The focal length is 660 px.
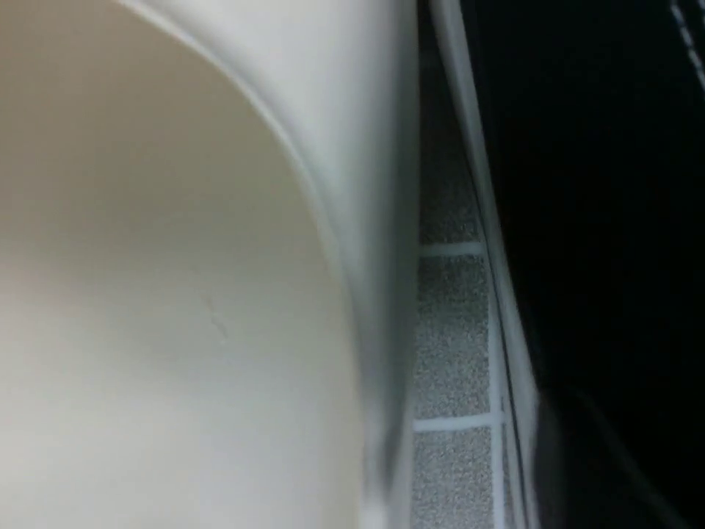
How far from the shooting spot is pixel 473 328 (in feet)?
0.506

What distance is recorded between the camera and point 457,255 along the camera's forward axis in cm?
15.1

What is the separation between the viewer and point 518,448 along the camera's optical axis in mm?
156

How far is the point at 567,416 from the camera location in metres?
0.099

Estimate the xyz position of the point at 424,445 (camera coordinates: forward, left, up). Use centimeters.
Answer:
(15.5, -1.7, -4.3)

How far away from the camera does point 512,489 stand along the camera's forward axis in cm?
15.9

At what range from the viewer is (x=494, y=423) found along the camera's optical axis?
157mm

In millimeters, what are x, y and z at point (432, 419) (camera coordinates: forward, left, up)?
(155, -19, -36)

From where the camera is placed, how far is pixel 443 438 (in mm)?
157

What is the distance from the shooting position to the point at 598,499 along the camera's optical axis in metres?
0.082

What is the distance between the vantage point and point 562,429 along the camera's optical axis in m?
0.096

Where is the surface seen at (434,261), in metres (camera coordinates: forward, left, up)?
(0.150, -0.019, 0.001)
